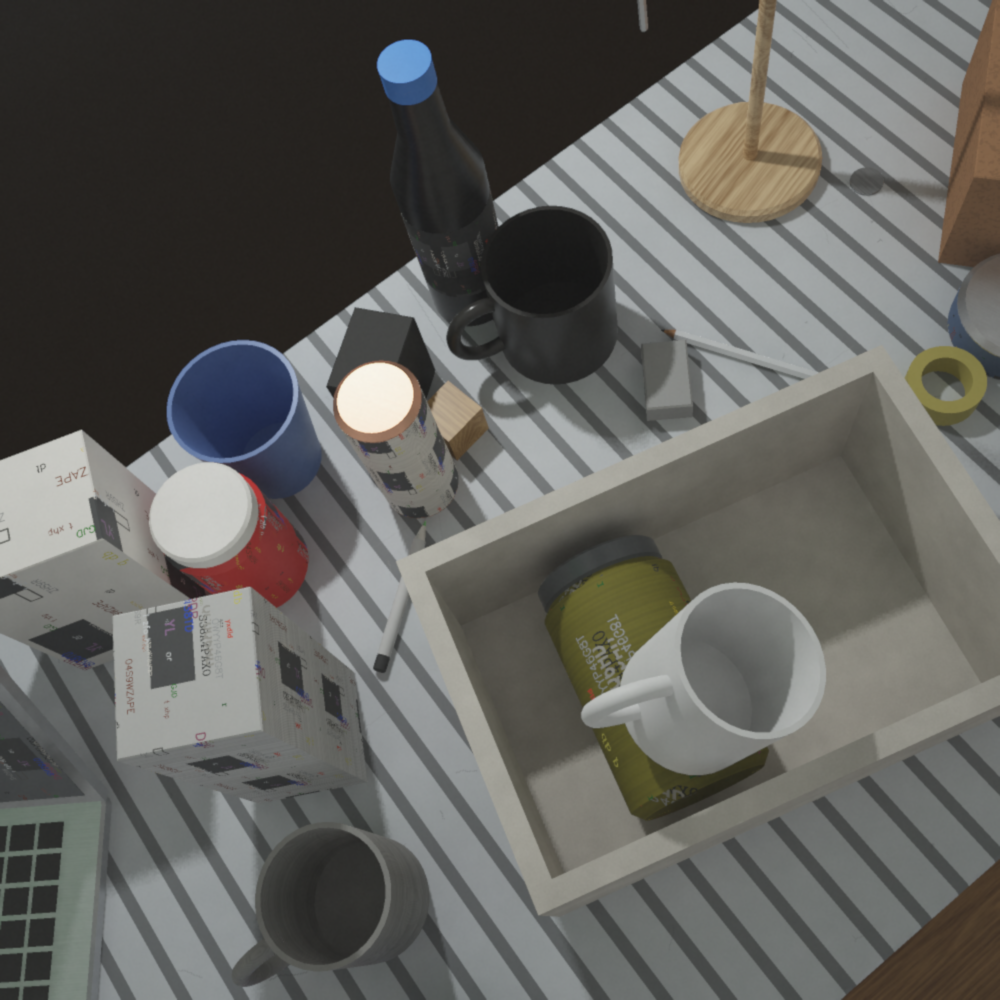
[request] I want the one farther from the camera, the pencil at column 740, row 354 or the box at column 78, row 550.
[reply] pencil
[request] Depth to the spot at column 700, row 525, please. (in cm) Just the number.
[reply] 70.4
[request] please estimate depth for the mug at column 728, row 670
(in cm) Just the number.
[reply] 58.6
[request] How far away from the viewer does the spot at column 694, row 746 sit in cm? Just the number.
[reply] 51.9
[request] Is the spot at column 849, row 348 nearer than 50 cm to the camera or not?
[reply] No
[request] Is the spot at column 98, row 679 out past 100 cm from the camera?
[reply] No
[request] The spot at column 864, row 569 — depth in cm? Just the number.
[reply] 67.8
